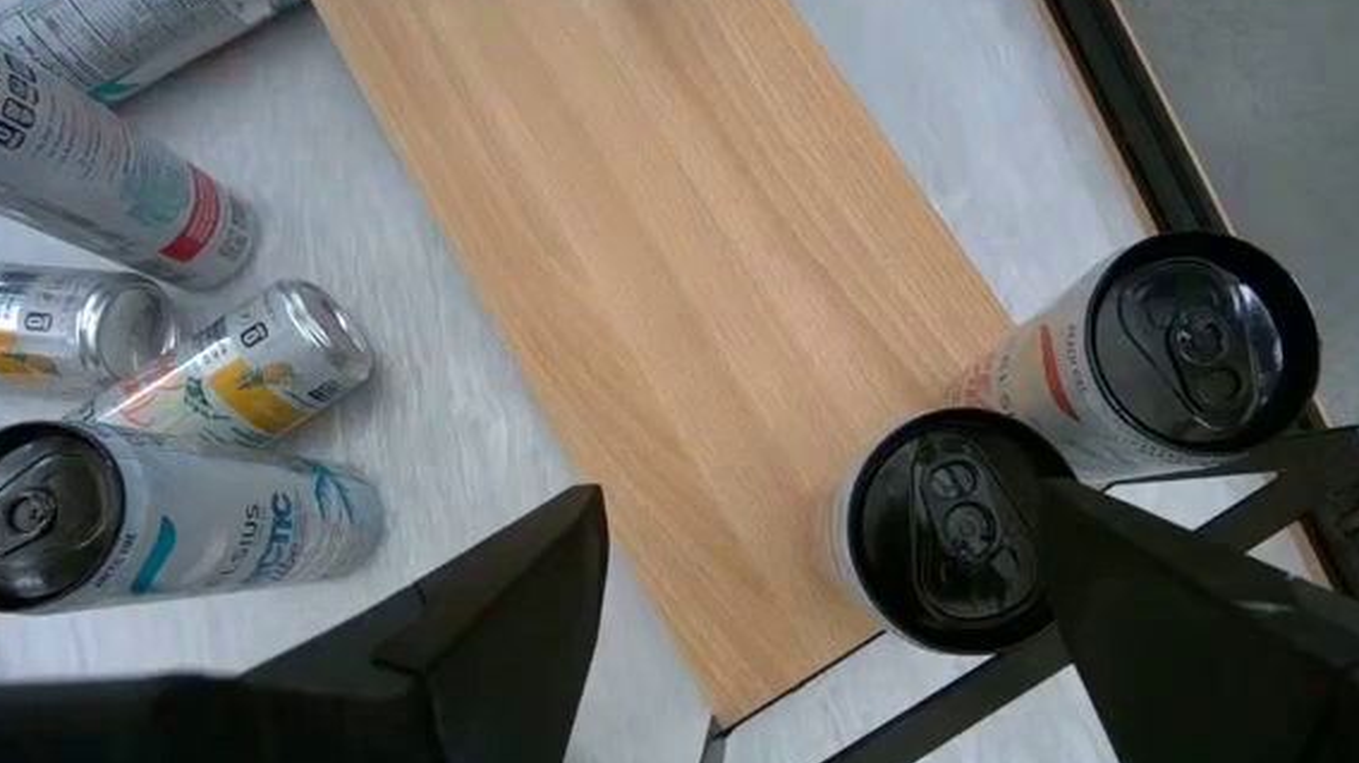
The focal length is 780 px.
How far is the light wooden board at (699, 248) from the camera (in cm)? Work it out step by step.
Physical size ≈ 19.1 cm
Edges: (517, 352), (887, 141)
Apparent size = √((887 − 517)² + (352 − 141)²) = 426 px
Depth = focal length × physical size / apparent size = 780 × 19.1 / 426 = 35.0 cm
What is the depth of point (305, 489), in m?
0.309
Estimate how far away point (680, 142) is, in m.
0.357
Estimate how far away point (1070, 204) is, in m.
0.394
